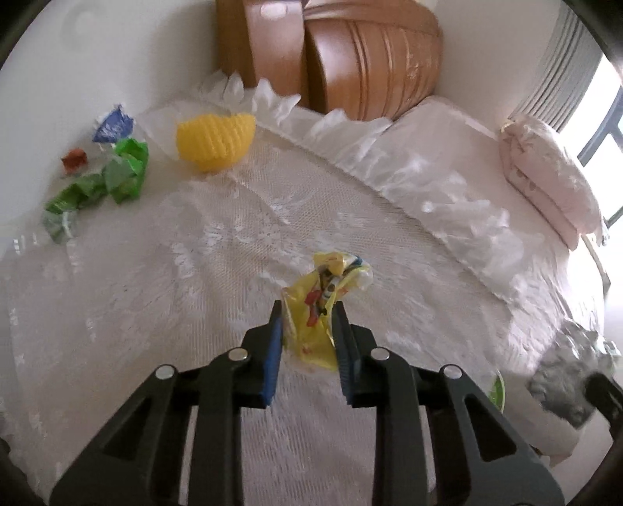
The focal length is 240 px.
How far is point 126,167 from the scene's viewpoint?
0.497 ft

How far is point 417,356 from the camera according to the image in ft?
0.50

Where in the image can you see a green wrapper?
(116, 175)

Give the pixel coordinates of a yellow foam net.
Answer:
[216,140]

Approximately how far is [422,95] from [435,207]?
119.2 centimetres

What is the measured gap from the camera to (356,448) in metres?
0.12

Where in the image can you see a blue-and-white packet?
(113,124)

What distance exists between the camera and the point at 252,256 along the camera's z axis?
0.594 feet

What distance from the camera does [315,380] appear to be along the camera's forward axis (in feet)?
0.47

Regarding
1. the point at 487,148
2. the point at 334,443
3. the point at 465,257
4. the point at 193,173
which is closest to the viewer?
the point at 334,443

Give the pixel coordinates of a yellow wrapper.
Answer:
(317,311)

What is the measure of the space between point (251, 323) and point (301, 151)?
0.18m

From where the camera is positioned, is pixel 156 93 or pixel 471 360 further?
pixel 156 93

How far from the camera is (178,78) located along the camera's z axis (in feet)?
0.95

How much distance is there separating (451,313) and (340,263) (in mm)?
119

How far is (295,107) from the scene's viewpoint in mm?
289

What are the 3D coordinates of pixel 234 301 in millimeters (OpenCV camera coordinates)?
(-52, 33, 164)

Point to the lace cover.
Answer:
[155, 292]

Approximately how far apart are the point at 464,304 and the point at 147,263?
0.27 meters

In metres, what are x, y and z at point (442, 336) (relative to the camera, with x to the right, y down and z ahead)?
(0.107, 0.065, 0.160)

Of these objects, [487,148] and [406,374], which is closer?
[406,374]

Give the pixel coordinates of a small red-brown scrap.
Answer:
(74, 159)

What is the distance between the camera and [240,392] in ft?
0.21
